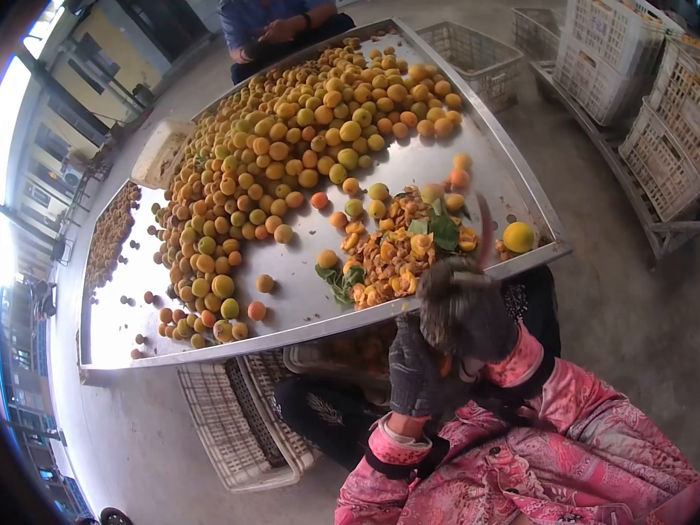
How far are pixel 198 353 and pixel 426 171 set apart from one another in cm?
62.6

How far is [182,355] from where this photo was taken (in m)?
0.517

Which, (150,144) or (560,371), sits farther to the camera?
(150,144)

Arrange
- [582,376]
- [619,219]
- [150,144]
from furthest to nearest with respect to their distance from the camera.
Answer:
[150,144], [619,219], [582,376]

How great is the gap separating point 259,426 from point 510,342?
0.972 m

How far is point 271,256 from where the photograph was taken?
58.6 centimetres

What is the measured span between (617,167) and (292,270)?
1047 millimetres

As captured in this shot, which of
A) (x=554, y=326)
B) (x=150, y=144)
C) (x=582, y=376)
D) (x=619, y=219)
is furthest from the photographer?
(x=150, y=144)

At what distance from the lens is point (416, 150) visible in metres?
0.544

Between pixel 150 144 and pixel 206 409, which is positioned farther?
pixel 150 144

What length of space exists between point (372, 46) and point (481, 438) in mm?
1130

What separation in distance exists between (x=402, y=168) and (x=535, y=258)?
1.085 ft

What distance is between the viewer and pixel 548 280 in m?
0.363

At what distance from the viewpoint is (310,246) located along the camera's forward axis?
55.0 centimetres

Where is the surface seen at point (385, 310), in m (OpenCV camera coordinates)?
(0.053, 0.074, 0.404)

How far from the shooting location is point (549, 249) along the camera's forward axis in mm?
335

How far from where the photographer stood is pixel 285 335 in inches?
17.63

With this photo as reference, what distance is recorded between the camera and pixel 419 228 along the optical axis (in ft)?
1.431

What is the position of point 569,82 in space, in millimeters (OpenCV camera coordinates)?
(808, -681, 577)

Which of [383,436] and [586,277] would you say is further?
[586,277]

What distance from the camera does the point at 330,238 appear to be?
0.538 metres

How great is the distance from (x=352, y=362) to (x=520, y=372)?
55.5 cm

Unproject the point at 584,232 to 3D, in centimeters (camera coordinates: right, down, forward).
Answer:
(77.5, -9.2, 63.7)
